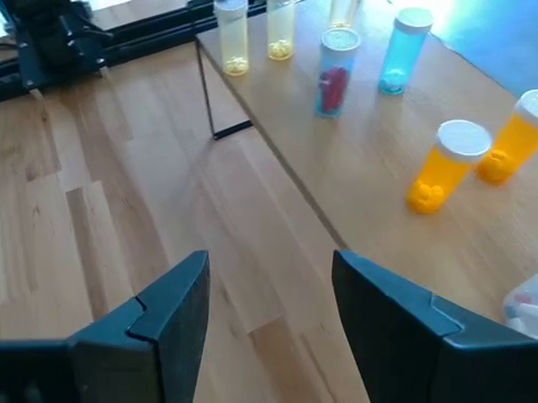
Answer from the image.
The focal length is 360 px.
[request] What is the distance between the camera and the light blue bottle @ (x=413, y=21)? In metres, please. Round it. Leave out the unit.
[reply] 0.25
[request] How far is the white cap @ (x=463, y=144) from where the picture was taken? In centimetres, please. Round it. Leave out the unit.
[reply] 19
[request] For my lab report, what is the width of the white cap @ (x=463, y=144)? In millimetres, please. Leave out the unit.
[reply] 28
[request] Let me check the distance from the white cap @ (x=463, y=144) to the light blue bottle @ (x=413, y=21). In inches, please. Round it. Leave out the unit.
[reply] 5
